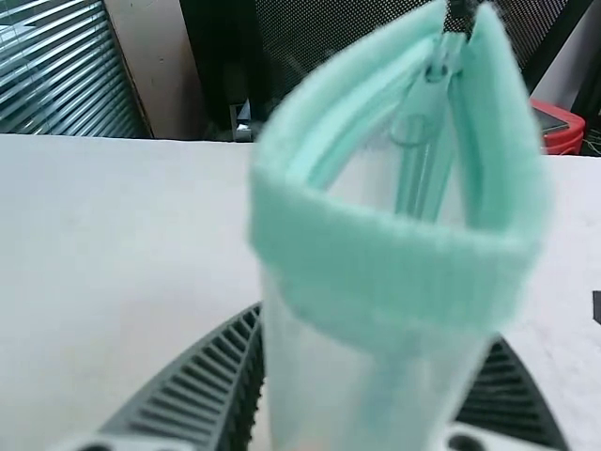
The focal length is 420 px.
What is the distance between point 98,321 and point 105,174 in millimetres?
201

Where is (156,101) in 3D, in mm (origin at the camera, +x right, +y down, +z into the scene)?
(-376, -328, 1107)

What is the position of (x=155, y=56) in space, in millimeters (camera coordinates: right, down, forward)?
(-374, -437, 1094)

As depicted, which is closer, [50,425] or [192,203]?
[50,425]

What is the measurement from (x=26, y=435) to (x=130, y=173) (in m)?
0.274

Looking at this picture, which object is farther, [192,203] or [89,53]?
[89,53]

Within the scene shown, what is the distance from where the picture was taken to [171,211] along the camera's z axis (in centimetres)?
39.2

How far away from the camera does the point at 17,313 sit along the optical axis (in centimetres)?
29.8

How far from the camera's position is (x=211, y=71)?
1381mm

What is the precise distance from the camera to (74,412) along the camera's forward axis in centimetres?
24.2

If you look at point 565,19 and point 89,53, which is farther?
point 89,53

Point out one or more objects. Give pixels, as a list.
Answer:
- pouch (394,272)

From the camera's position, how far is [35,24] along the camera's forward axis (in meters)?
0.780

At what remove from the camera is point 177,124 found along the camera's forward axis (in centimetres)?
123.4

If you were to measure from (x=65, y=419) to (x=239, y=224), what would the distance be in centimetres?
19.4

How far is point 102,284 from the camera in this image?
1.056 feet

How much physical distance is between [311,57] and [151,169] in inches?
11.07

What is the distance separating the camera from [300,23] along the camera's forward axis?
0.551 metres
